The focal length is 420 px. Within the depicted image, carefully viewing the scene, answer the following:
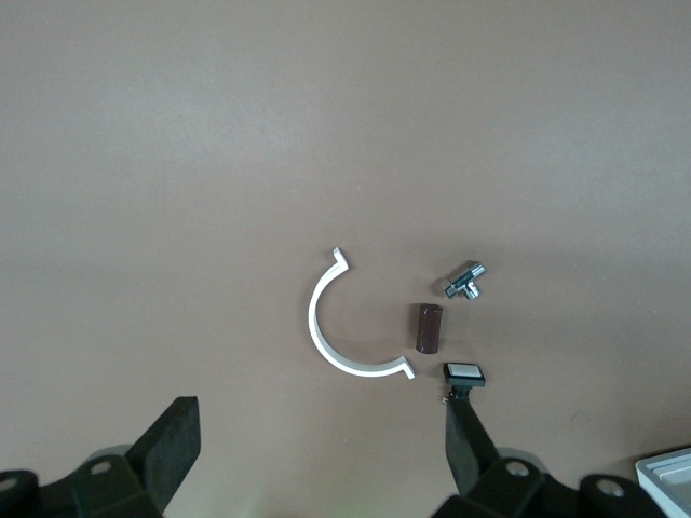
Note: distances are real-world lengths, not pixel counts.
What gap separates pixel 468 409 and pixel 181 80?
0.520m

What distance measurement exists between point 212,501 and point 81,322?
32.7 centimetres

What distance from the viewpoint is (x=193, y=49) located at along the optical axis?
0.501m

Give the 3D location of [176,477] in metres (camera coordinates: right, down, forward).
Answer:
(-0.054, 0.067, 0.130)

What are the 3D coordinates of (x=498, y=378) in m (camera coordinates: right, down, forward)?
(0.207, 0.159, 0.579)

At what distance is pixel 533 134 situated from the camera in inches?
20.23

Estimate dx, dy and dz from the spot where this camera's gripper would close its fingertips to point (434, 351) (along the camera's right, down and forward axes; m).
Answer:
(0.123, 0.053, 0.386)

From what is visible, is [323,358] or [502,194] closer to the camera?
[502,194]

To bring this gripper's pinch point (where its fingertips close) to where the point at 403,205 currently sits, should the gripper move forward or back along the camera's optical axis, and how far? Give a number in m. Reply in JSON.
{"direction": "forward", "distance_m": 0.370}

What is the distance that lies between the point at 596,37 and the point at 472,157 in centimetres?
19.6

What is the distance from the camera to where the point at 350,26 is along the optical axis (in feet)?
1.618

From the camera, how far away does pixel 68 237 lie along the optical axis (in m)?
0.551

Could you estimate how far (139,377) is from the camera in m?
0.589

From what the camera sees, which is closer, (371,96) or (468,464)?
(468,464)

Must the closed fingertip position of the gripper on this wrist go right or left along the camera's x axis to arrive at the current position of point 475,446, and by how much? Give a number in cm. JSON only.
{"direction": "right", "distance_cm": 4.6}

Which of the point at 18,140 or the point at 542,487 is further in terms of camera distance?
the point at 18,140

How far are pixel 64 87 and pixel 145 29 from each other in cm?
12.6

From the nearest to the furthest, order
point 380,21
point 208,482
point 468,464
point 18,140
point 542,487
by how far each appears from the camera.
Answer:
point 542,487 → point 468,464 → point 380,21 → point 18,140 → point 208,482

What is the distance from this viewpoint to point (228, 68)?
50.5 centimetres

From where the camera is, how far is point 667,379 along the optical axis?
1.887ft

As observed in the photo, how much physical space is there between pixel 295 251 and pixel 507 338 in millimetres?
310

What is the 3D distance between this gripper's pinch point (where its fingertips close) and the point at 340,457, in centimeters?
49.5

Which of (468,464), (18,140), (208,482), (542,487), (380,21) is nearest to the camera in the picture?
(542,487)

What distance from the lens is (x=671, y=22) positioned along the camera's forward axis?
1.595ft

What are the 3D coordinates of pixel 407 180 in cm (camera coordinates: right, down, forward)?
(7.4, -10.4, 52.8)

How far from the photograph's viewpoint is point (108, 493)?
0.308 ft

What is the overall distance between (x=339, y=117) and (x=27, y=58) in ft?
1.268
